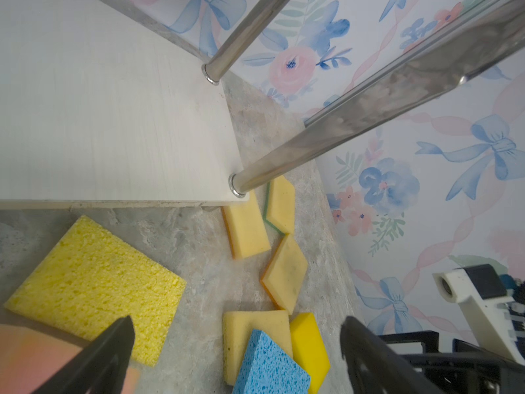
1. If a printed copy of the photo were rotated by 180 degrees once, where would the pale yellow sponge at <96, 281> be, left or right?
Right.
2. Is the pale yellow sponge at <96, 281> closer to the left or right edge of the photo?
Left.
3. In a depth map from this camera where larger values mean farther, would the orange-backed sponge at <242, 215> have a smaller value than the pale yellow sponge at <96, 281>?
No.
